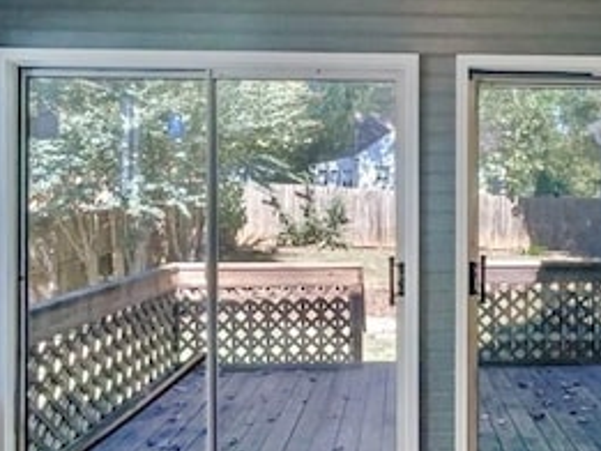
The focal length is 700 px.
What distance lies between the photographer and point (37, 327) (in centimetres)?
383

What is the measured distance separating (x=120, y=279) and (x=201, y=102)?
983 mm

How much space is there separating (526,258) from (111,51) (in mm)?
2279

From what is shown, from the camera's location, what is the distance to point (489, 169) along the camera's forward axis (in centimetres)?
343

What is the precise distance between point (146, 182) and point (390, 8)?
1.49 metres

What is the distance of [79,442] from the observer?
3.92 meters

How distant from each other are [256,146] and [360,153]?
51 cm

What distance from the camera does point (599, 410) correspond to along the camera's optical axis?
3.51 m

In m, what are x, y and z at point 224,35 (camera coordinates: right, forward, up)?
(-0.35, 3.51, 0.93)

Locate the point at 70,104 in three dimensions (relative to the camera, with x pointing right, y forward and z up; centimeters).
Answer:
(-110, 373, 61)

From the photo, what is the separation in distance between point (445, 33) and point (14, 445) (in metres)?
2.89

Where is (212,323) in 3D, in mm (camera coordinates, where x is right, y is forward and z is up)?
(-402, 3654, -473)

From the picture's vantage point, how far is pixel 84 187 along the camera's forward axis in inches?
148

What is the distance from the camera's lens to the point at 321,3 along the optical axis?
3435 millimetres

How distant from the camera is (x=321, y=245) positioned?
11.7ft

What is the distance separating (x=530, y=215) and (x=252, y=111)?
1.49 meters

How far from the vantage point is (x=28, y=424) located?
3.83 m

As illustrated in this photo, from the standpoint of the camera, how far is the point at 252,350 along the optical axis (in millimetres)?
3668
